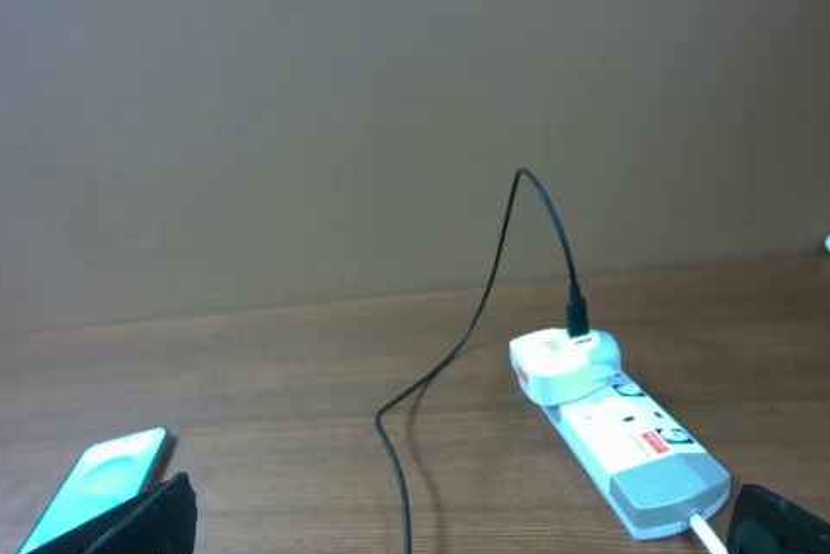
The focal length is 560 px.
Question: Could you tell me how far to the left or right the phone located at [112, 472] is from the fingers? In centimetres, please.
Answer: My estimate is 26.3 cm to the left.

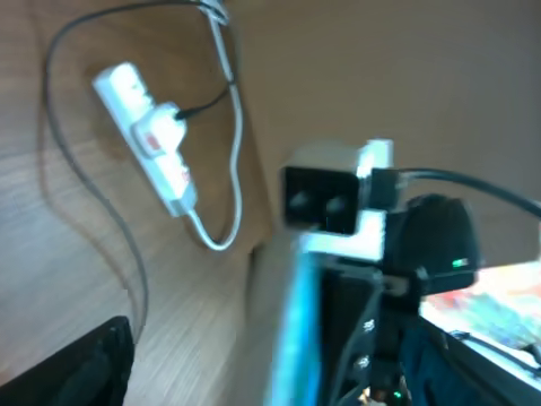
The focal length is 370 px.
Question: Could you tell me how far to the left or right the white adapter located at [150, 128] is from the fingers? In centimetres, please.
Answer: My estimate is 13.6 cm to the left.

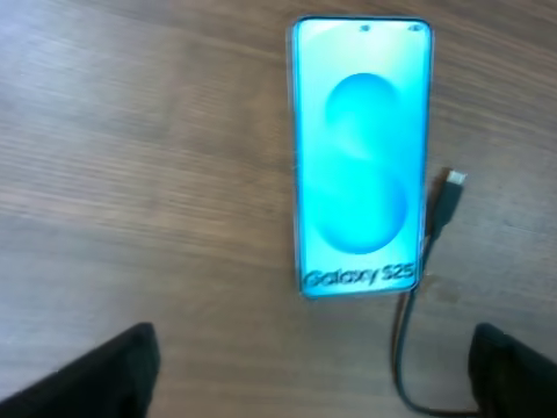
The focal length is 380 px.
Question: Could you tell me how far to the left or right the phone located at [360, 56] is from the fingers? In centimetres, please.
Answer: My estimate is 2.1 cm to the right.

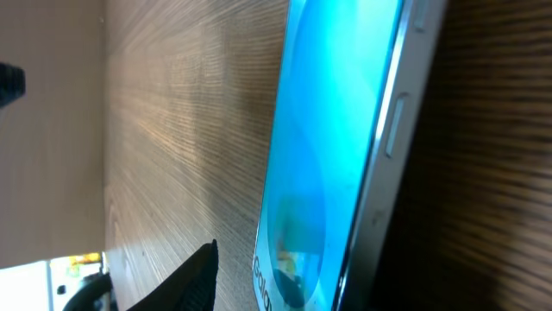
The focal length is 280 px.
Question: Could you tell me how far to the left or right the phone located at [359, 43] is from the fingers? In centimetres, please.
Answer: My estimate is 2.0 cm to the right.

